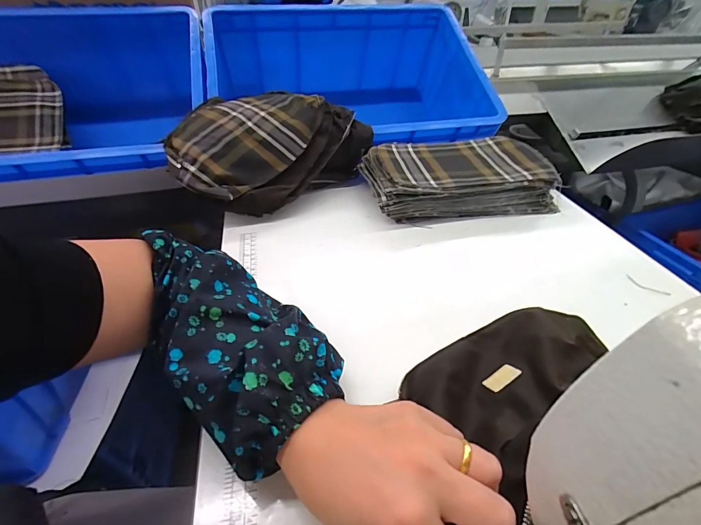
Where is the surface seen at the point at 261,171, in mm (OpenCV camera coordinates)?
(-127, -130, 488)

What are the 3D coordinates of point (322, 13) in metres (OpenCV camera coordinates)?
(-0.057, -0.507, 0.695)

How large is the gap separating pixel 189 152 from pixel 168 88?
0.37 m

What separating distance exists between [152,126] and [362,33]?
1.687ft

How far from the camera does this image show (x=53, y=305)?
233 millimetres

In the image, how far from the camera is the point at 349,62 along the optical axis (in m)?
0.86

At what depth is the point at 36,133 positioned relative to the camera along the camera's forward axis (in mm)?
587

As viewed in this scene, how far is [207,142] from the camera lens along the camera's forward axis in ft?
1.54

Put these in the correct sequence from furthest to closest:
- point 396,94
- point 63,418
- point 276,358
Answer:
1. point 396,94
2. point 63,418
3. point 276,358

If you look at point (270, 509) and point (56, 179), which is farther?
point (56, 179)

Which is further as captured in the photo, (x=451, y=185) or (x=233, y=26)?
(x=233, y=26)

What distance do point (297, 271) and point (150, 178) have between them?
0.30 meters

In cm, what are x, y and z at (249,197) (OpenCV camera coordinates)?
(-14.0, -9.0, 47.1)

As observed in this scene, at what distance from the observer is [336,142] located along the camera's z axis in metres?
0.54

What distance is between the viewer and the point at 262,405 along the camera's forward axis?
8.48 inches

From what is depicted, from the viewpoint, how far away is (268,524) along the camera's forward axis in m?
0.23

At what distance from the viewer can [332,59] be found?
0.84 m

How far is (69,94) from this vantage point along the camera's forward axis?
0.70m

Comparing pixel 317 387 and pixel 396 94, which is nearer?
pixel 317 387

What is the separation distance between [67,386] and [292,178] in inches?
22.34

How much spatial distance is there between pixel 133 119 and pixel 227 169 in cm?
44.6

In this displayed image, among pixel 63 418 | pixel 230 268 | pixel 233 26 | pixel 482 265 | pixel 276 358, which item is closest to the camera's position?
pixel 276 358

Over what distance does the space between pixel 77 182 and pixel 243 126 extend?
0.28 metres
